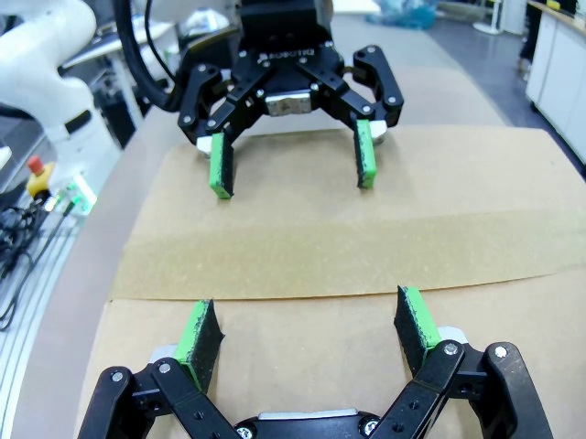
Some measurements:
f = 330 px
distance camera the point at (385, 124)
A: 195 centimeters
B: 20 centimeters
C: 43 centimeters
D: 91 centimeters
B
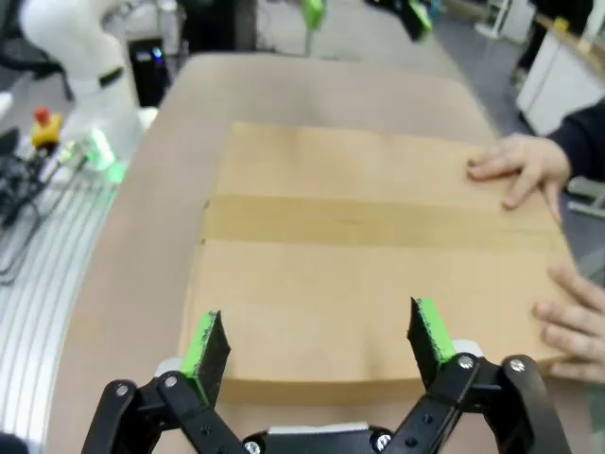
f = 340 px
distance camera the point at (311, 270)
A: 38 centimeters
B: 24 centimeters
B
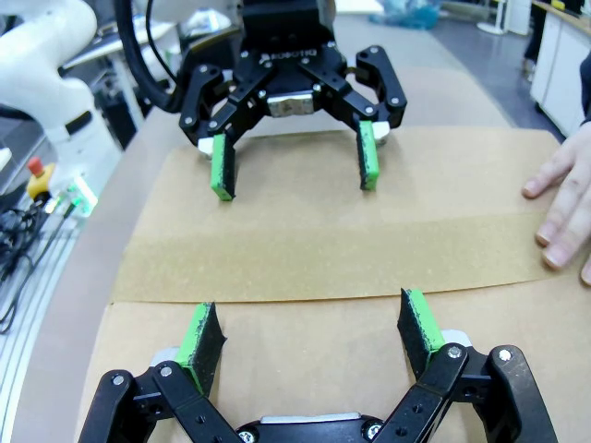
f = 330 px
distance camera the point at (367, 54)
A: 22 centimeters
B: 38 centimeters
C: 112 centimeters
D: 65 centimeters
A
